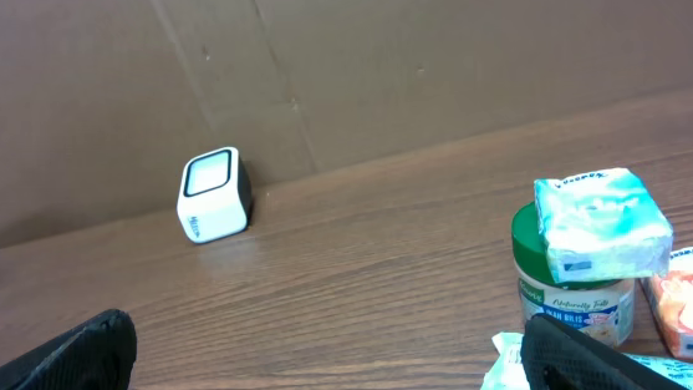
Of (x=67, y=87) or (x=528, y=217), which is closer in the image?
(x=528, y=217)

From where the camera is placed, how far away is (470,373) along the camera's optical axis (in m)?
0.278

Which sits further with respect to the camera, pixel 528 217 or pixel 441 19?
pixel 441 19

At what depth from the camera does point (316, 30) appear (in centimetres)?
54.7

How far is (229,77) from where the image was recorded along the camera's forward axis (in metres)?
0.595

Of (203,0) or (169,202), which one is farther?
(169,202)

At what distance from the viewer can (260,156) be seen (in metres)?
0.655

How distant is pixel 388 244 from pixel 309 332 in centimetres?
12.7

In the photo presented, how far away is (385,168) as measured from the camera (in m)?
0.588

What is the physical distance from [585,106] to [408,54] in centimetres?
25.3

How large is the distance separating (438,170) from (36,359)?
50.4 centimetres

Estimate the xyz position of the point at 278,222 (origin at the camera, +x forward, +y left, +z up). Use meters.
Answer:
(0.545, 0.093, -0.037)

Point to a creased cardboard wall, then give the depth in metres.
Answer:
[311,61], 0.570 metres

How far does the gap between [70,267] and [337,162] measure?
1.496ft

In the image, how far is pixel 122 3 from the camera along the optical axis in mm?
556

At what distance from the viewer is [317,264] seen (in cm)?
43.6

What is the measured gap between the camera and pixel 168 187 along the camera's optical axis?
71.0cm

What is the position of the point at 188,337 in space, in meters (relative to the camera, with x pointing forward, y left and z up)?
(0.395, 0.156, -0.140)
